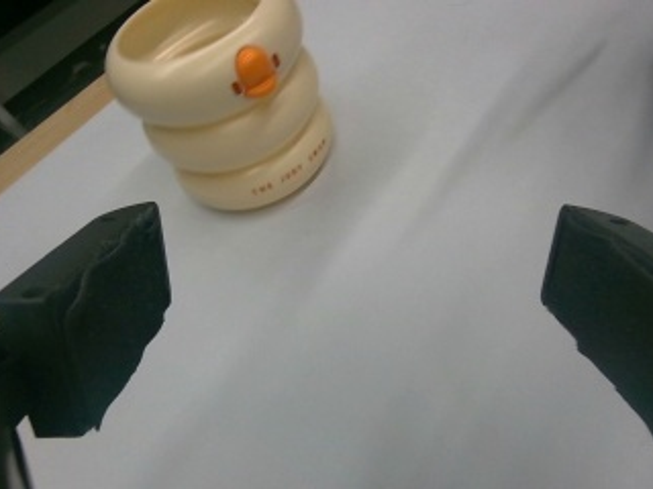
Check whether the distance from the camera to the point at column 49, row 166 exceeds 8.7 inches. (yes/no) Yes
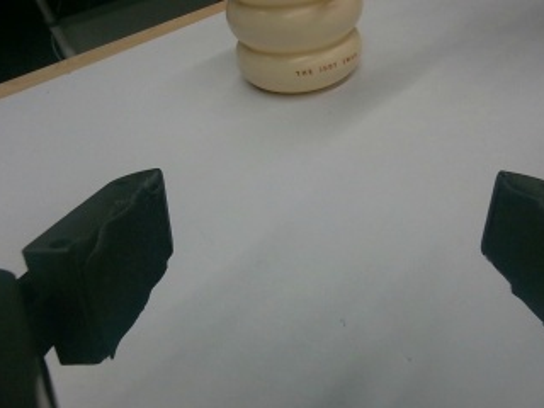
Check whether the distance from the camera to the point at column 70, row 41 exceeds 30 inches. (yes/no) Yes
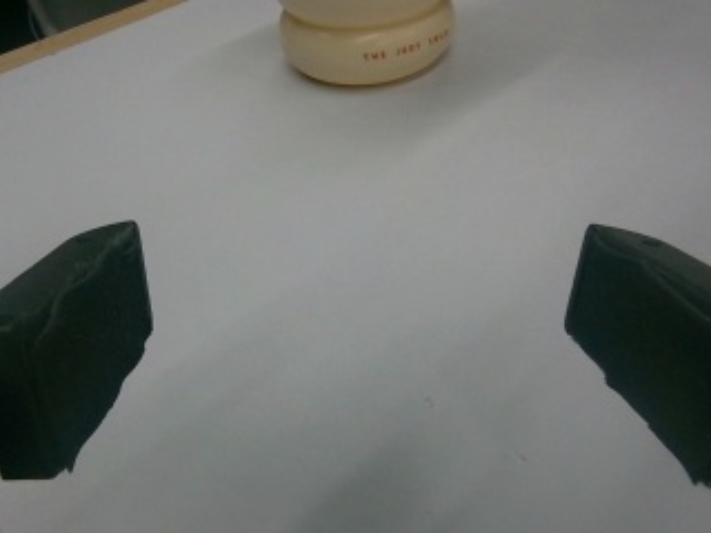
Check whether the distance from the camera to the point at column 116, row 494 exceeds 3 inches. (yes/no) Yes
